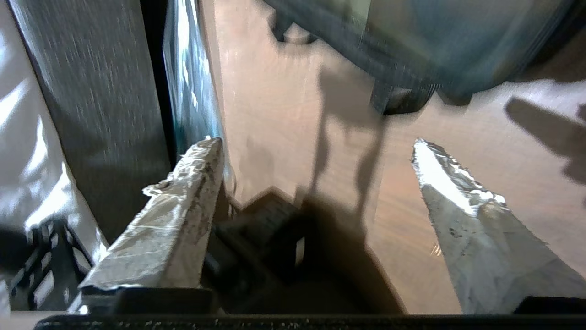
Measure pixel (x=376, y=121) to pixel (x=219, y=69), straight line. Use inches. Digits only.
16
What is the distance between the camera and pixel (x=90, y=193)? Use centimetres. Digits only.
69
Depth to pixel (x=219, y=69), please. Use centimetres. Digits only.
67
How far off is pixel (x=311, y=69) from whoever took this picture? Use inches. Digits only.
19
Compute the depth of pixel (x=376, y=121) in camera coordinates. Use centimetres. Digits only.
41
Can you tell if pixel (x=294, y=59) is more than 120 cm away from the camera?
No
